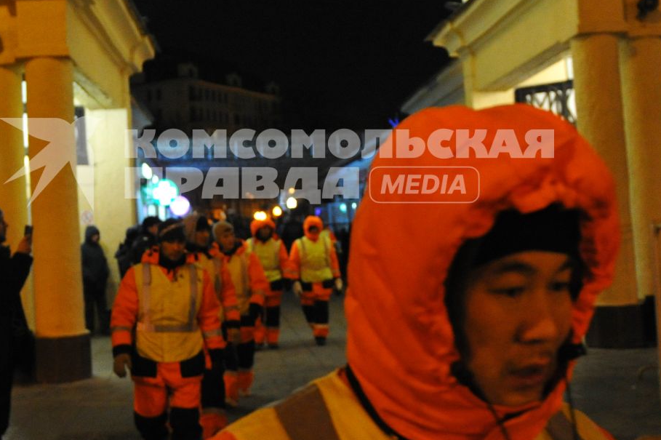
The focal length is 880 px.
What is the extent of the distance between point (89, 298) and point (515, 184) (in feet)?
48.2

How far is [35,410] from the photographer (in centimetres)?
978

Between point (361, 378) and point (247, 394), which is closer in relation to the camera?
point (361, 378)

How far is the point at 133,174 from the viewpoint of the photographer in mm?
16585

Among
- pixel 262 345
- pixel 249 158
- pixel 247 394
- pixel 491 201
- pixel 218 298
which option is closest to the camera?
pixel 491 201

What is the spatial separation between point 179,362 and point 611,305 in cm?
728

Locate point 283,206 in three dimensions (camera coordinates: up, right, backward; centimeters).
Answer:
(58, -192, -3605)

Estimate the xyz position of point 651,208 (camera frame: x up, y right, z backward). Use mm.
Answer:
(177, 4406, -12490)

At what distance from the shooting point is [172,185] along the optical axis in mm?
23715

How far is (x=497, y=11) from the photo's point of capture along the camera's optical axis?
1489 cm

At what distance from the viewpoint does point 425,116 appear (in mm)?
1724

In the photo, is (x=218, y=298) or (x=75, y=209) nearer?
(x=218, y=298)

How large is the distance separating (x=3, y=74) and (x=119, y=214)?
188 inches

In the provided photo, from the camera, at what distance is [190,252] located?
294 inches

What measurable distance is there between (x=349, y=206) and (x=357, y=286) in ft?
98.9

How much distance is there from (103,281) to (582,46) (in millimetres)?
8722

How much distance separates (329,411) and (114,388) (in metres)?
9.84

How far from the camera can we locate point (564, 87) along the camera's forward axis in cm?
1397

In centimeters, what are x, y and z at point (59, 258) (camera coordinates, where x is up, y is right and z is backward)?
(-50, -351, -1129)

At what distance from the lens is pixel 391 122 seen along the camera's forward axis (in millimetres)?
28509

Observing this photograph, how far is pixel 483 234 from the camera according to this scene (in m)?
1.51

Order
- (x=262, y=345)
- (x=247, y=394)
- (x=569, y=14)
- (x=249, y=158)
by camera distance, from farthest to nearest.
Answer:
1. (x=249, y=158)
2. (x=262, y=345)
3. (x=569, y=14)
4. (x=247, y=394)

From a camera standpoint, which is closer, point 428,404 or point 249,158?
point 428,404
